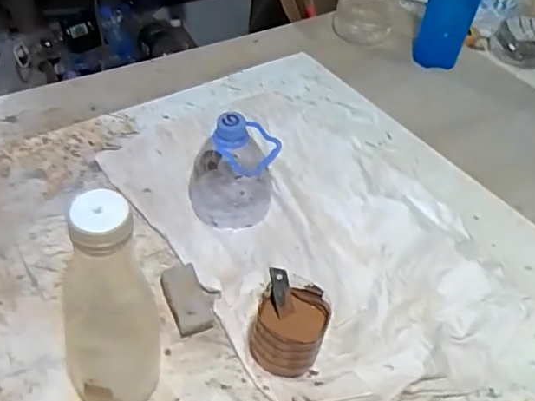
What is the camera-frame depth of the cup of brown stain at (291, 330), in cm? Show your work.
Edges: (292, 287), (292, 377)
Actual span across the view ~ 8.3 cm
Apparent span = 377 - 287 = 90 px
Focal length ~ 550 px
Distance = focal length * actual span / apparent span = 550 * 8.3 / 90 = 50.7 cm
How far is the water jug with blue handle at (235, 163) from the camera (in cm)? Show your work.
Edges: (241, 114), (212, 227)
Actual span across the view ~ 13.2 cm
Apparent span = sqrt((241 - 212)**2 + (227 - 114)**2) = 117 px
Distance = focal length * actual span / apparent span = 550 * 13.2 / 117 = 62.1 cm
